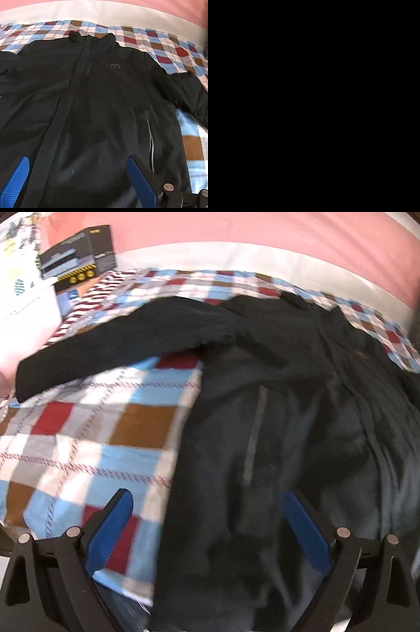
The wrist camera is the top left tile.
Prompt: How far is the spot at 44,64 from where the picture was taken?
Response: ~15.5 inches.

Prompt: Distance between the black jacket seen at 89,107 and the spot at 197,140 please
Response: ~11.3 inches.

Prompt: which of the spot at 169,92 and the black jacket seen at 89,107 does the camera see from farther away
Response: The spot at 169,92.

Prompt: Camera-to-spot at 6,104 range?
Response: ~10.4 inches.

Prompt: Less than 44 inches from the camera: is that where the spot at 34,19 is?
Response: Yep.

